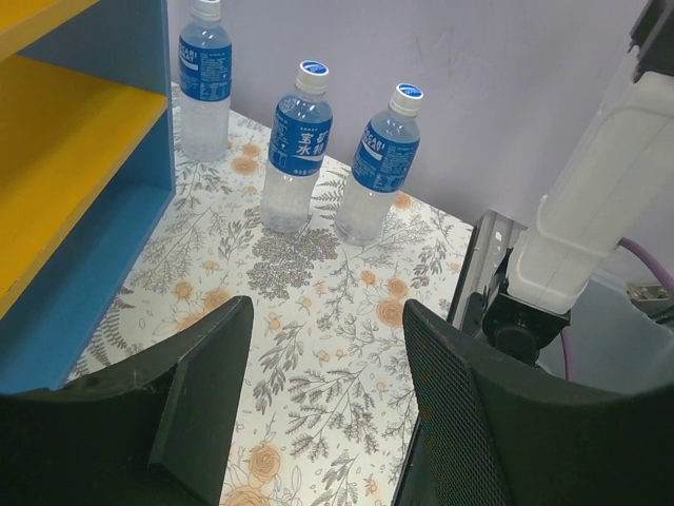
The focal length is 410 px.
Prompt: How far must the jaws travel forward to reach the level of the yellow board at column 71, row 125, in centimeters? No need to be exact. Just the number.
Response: 24

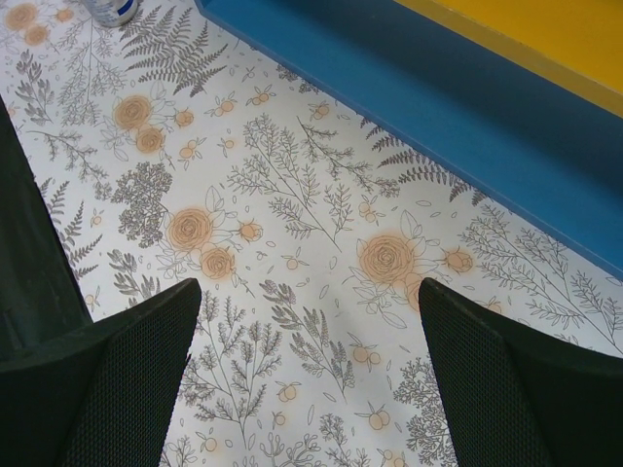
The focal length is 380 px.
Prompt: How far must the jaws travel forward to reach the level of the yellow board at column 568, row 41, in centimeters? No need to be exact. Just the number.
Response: 11

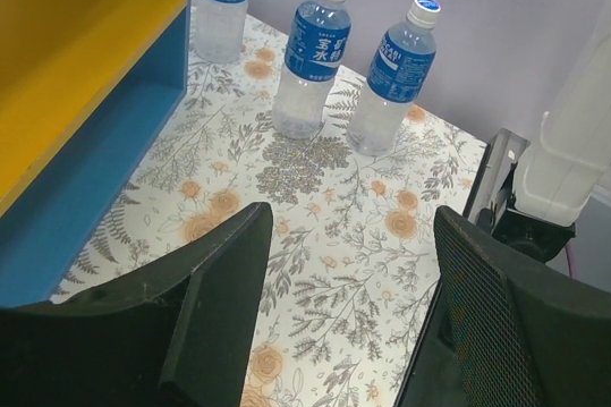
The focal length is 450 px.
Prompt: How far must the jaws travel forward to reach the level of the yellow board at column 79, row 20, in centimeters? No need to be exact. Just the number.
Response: 26

